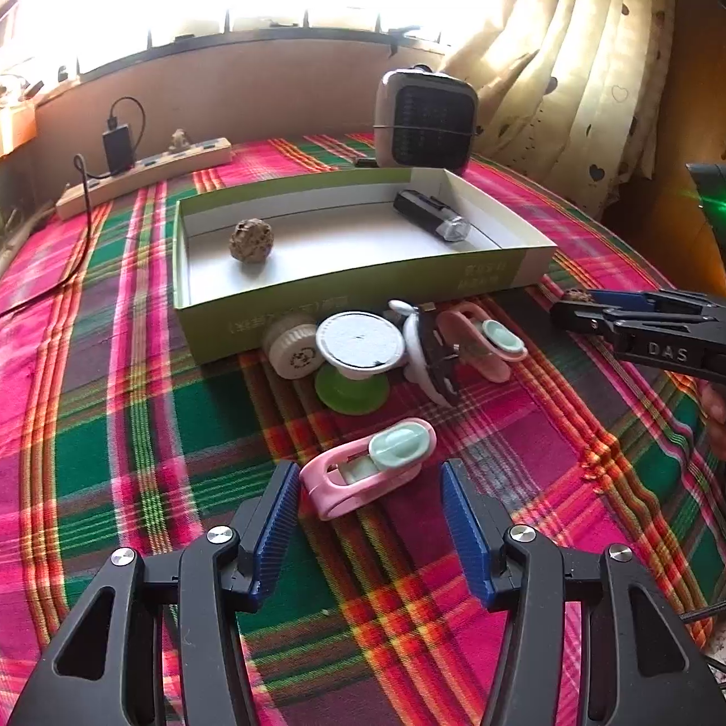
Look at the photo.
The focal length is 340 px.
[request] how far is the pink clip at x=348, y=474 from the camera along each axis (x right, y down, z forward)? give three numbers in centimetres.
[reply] (-0.7, 3.2, 11.3)
